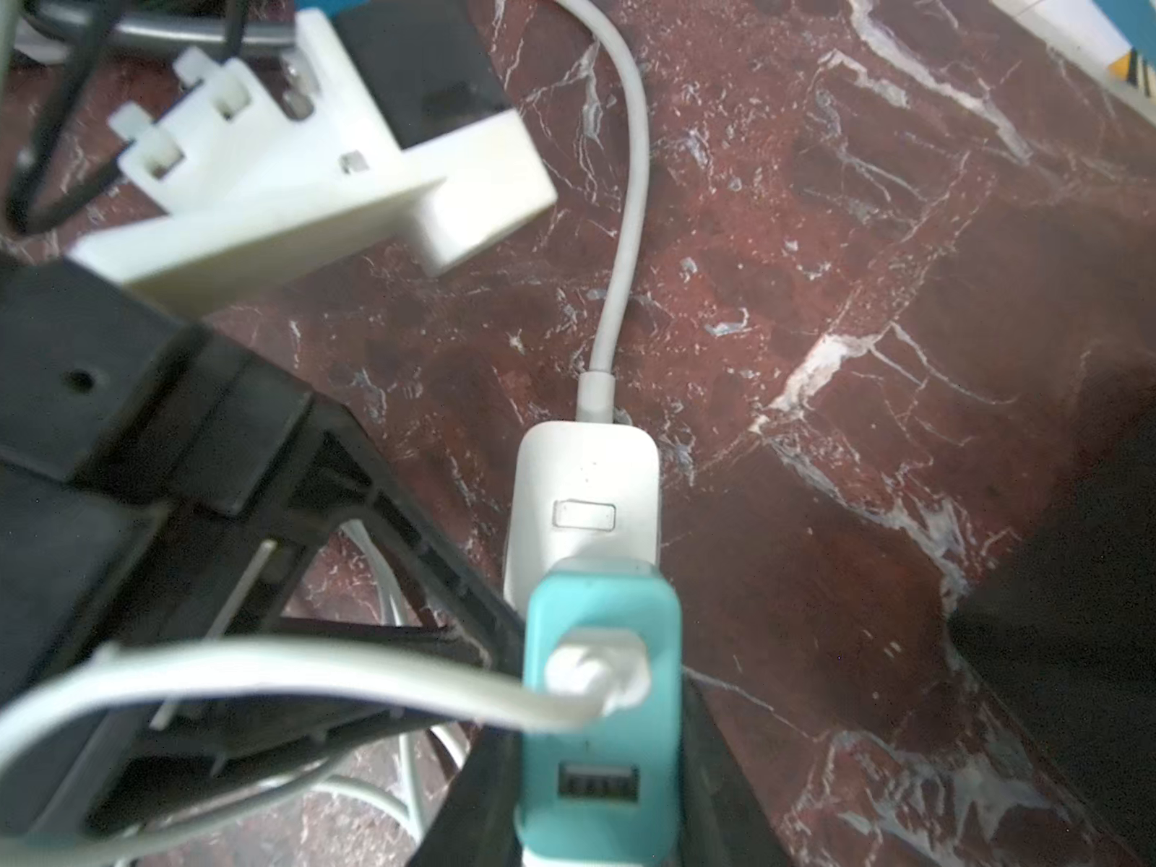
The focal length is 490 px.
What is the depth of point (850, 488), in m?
0.156
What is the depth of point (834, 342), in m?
0.168
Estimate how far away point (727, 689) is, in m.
0.144
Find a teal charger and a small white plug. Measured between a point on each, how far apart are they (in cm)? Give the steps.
Teal charger: at (599, 778), depth ≈ 7.5 cm
Small white plug: at (599, 660), depth ≈ 7.2 cm
Difference in the image plane ≈ 1.9 cm
Depth difference = 7.5 - 7.2 = 0.3 cm
Total distance = sqrt(difference in the image plane^2 + depth difference^2) = sqrt(1.9^2 + 0.3^2) = 1.9 cm
